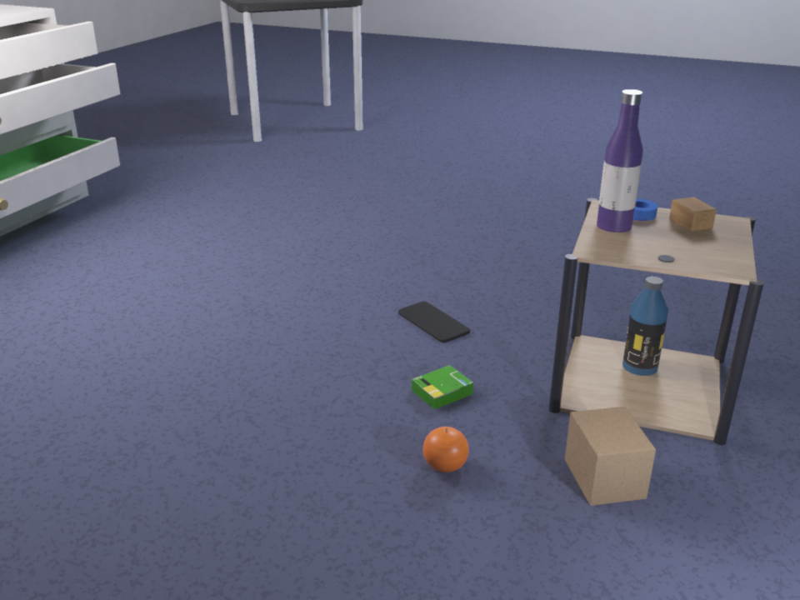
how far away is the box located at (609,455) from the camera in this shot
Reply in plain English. About 1.17 metres from the camera.
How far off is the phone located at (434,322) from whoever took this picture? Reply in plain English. Depth: 1.69 metres.
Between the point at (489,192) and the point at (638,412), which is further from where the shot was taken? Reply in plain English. It would be the point at (489,192).
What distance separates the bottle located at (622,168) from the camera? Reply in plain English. 1.33 metres from the camera.
